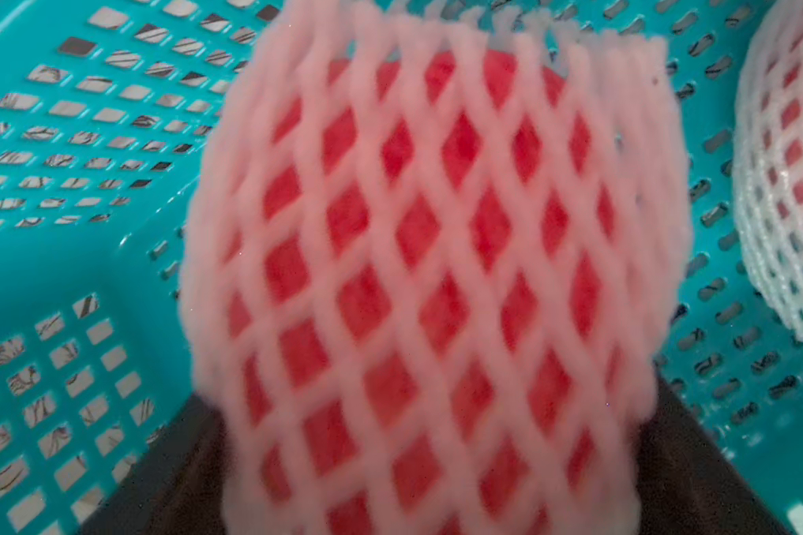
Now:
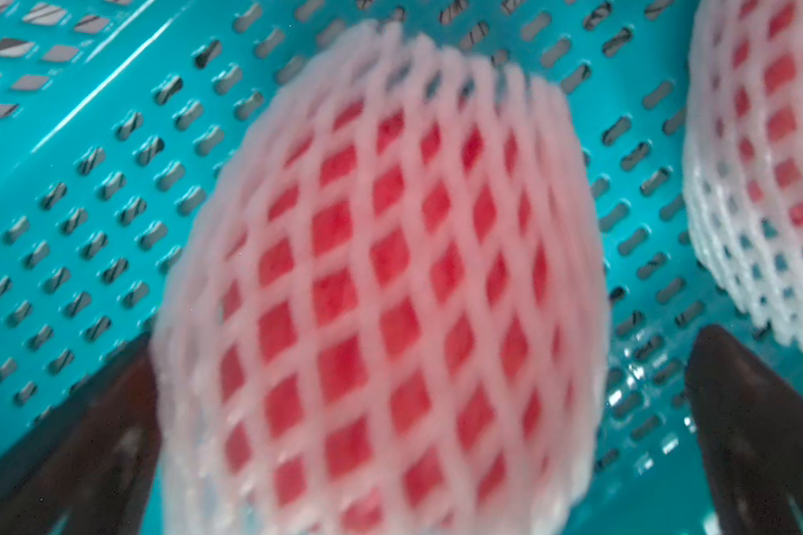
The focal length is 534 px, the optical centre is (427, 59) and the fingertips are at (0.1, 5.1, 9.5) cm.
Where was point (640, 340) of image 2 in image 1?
[701, 355]
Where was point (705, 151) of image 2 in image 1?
[745, 179]
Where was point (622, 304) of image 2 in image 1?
[684, 321]
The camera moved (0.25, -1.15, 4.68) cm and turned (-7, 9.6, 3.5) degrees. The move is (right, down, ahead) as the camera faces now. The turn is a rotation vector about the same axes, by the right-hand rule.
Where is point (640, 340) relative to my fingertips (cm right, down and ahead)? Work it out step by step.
In image 1: (701, 355)
Lens distortion: small
Corrected for the turn = (701, 355) rotated by (7, -9.6, -3.5) degrees = (598, 246)
Disparity in y = 246 - 340 = -94 px
Pixels from centre = 246 - 59 = 187 px
Depth = (focal length · move down - pixels from centre · move ahead) / disparity = (534 · (-1.15) - 187 · 4.68) / (-94) = (-614.1 - 875.16) / (-94) = -1489.26 / (-94) = 15.8 cm
Right of the camera ≈ 6.4 cm
Down from the camera ≈ 7.8 cm
From the fingertips = (right, down, depth) - fingertips = (6.4, 7.8, 15.8) - (0.1, 5.1, 9.5) = (6.3, 2.7, 6.3) cm
If I closed now, would that point be between the fingertips? no
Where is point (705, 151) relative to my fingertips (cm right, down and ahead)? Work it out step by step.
In image 1: (745, 179)
Lens distortion: small
Corrected for the turn = (745, 179) rotated by (7, -9.6, -3.5) degrees = (634, 90)
Disparity in x = 634 - 705 = -71 px
Pixels from centre = 634 - 427 = 207 px
Depth = (focal length · move right - pixels from centre · move ahead) / disparity = (534 · 0.25 - 207 · 4.68) / (-71) = (133.5 - 968.76) / (-71) = -835.26 / (-71) = 11.8 cm
Right of the camera = (x - centre x) · depth / focal length = (705 - 427) · 11.8 / 534 = 6.1 cm
Down from the camera = (y - centre y) · depth / focal length = (151 - 59) · 11.8 / 534 = 2.0 cm
From the fingertips = (right, down, depth) - fingertips = (6.1, 2.0, 11.8) - (0.1, 5.1, 9.5) = (6.0, -3.1, 2.3) cm
If I closed now, would that point be between the fingertips? no
